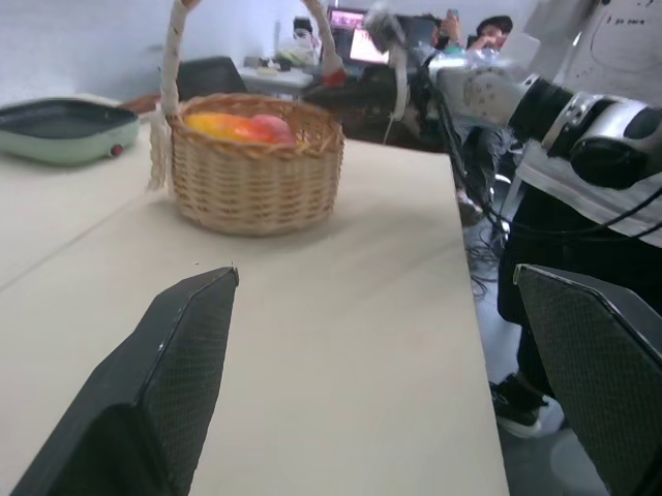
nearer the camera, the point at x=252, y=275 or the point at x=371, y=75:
point at x=252, y=275
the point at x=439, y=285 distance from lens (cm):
38.4
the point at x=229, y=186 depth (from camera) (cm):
37.8
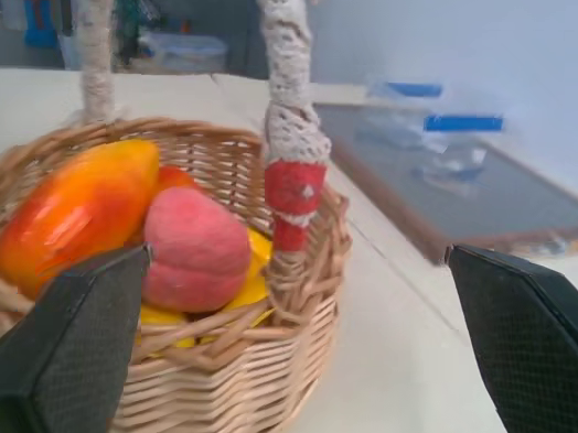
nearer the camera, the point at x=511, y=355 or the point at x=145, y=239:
point at x=511, y=355
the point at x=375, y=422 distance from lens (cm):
23.8
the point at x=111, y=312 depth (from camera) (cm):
7.7
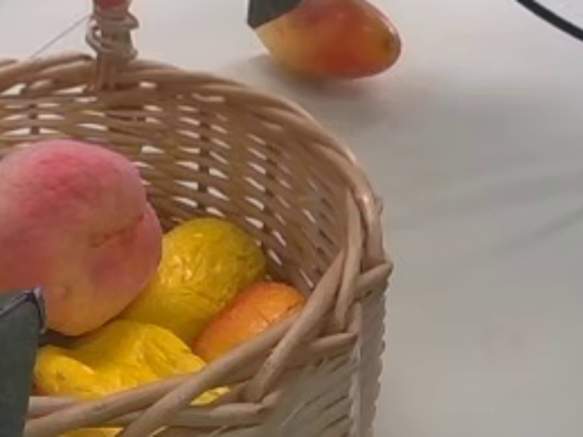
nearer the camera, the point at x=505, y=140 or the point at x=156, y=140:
point at x=156, y=140
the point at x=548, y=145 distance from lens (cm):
48.9
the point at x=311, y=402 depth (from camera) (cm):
21.0
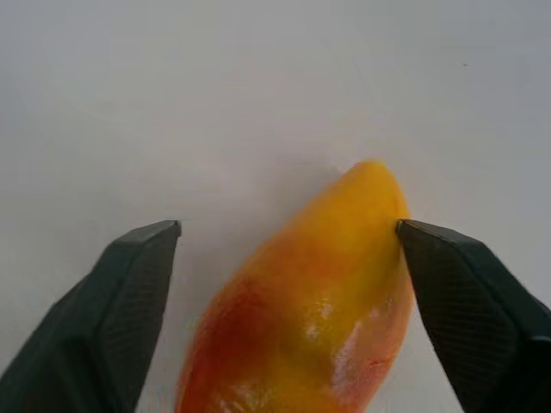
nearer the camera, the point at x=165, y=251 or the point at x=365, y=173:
point at x=165, y=251
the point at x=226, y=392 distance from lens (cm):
7.5
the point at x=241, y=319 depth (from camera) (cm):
8.2
